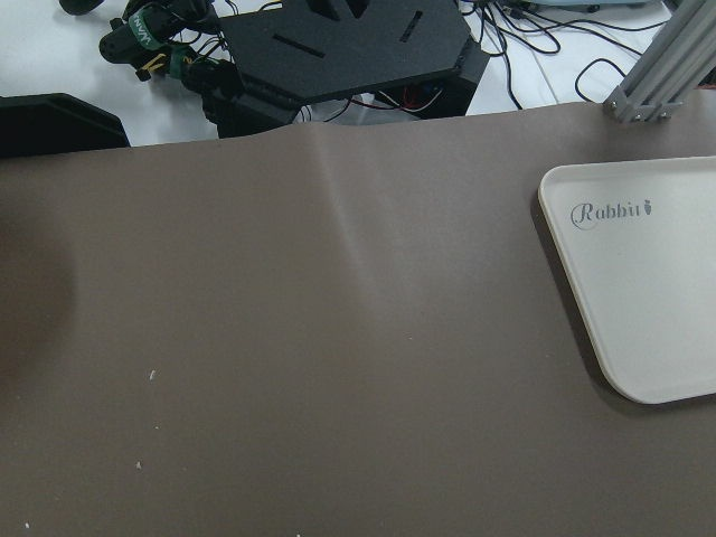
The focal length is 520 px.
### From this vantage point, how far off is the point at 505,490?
0.363m

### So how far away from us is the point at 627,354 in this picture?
0.418m

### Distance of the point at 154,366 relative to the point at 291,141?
0.225m

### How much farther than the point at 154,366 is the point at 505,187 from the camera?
0.108m

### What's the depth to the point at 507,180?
0.481m

